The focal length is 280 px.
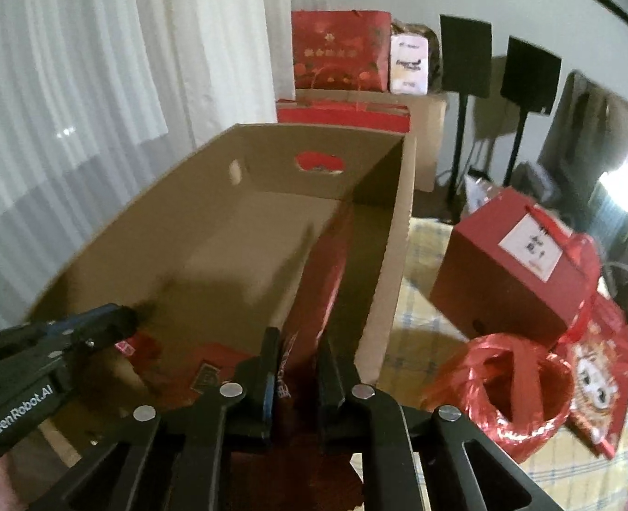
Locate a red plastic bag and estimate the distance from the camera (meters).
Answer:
(514,385), 0.120 meters

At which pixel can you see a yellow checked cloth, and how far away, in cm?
[422, 307], 26.1 cm

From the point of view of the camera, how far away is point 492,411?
0.364 ft

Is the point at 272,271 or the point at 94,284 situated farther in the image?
the point at 272,271

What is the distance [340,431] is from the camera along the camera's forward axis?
0.067 m

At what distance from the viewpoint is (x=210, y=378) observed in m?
0.150

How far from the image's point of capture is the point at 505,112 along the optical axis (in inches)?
30.16

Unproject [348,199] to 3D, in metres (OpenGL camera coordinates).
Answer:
(0.047, 0.076, -0.381)

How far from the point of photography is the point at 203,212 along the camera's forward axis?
1.065ft

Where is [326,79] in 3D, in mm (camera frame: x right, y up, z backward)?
(36, 413, -576)

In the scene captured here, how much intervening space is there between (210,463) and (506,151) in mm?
1208

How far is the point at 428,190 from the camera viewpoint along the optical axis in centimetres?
73.2

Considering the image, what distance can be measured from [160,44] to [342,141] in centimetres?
28.1

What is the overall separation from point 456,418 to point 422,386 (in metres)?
0.162

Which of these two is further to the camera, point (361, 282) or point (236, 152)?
point (236, 152)

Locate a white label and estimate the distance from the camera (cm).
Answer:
(531,247), 17.8 cm

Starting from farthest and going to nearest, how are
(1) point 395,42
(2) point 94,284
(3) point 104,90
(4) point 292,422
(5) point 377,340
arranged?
(1) point 395,42, (3) point 104,90, (2) point 94,284, (5) point 377,340, (4) point 292,422

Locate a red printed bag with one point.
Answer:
[597,371]

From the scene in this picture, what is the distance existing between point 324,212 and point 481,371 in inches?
11.05

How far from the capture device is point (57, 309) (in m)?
0.154

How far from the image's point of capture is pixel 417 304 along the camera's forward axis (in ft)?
0.867
